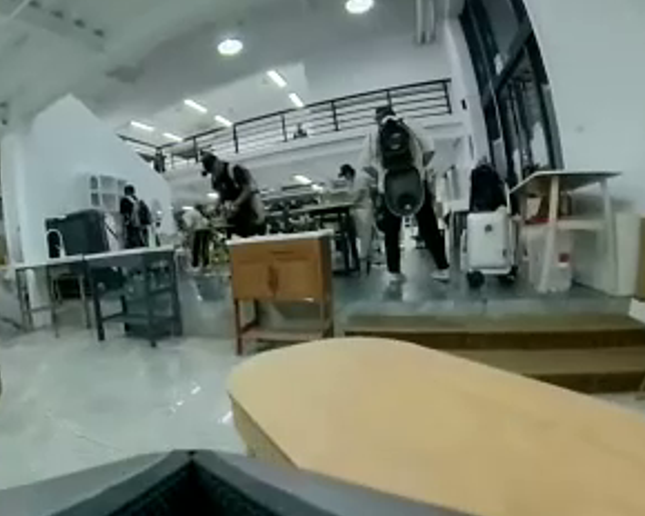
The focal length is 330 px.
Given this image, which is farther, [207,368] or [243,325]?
[243,325]

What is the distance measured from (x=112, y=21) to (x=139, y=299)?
2540mm

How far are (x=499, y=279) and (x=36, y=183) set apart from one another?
192.15 inches

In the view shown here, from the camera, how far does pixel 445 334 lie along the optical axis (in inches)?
73.64

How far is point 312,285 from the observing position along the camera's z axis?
196.4 centimetres

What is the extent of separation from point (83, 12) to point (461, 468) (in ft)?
11.50

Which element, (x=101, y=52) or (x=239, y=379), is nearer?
(x=239, y=379)

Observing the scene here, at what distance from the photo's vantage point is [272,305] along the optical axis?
235.9 cm

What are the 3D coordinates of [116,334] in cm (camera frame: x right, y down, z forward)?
(-182.4, 71.0, 261.2)

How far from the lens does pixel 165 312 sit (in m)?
2.56

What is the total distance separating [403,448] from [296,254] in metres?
1.56

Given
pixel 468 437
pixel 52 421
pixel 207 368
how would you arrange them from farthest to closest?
pixel 207 368 > pixel 52 421 > pixel 468 437

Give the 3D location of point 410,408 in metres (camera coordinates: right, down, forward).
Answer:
(0.160, 0.249, 0.573)

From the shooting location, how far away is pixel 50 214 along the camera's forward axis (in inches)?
126.58

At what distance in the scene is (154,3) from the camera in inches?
88.59

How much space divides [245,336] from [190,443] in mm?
1008

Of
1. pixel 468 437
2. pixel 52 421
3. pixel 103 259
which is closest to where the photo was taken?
pixel 468 437

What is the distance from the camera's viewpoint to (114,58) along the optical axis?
8.193 feet

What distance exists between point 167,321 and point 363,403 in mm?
2349

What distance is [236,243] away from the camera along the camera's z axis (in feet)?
6.68

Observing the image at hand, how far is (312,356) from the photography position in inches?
32.91

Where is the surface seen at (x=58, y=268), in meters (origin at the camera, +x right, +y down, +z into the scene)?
(-2.688, 0.075, 2.770)

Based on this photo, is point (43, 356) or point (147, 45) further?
point (147, 45)
